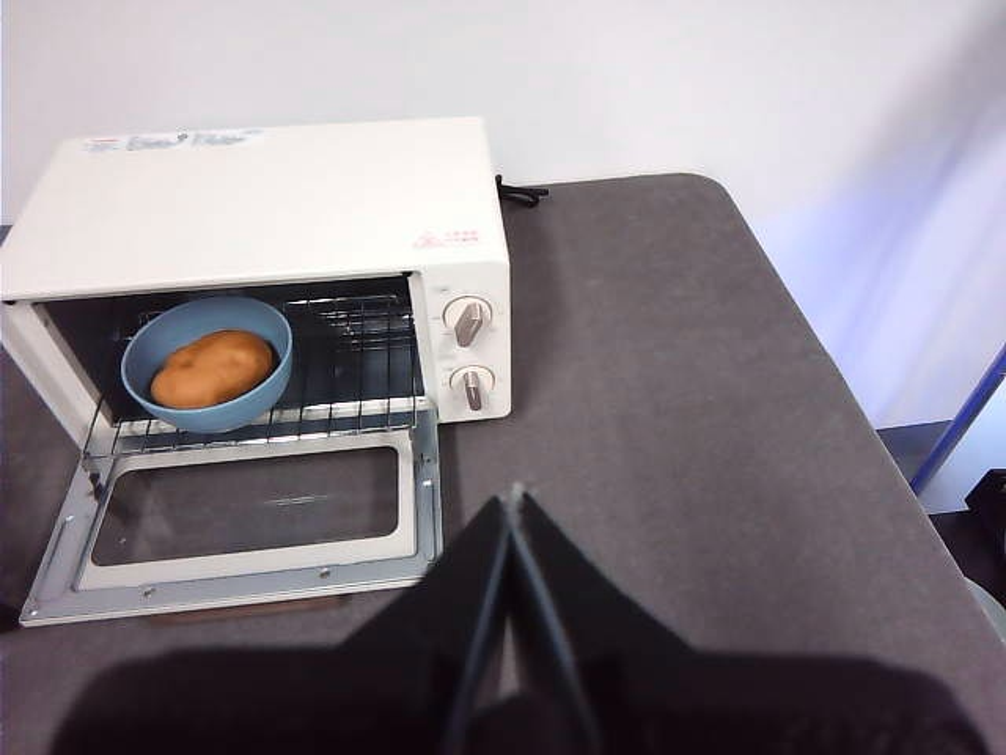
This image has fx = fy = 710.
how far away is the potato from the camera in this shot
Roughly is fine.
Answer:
That's 20 inches.
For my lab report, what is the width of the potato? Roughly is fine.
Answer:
Close to 2 inches.
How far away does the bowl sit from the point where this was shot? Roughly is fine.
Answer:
20 inches or so.
